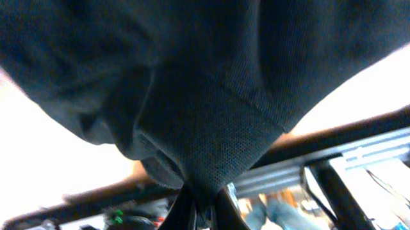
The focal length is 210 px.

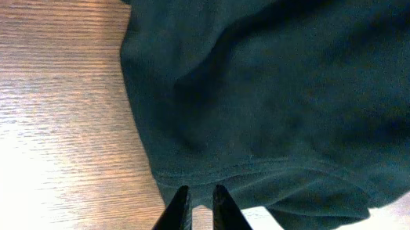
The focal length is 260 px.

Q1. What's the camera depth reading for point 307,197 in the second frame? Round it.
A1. 8 inches

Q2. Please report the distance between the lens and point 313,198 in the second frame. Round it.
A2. 8 inches

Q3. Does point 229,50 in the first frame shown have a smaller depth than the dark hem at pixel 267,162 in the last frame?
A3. yes

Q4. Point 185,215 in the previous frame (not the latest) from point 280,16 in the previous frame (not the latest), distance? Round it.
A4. 5 inches

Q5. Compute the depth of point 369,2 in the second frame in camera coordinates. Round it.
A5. 6 inches

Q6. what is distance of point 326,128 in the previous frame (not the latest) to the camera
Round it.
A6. 9 inches

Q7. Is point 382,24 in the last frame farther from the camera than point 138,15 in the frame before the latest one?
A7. yes

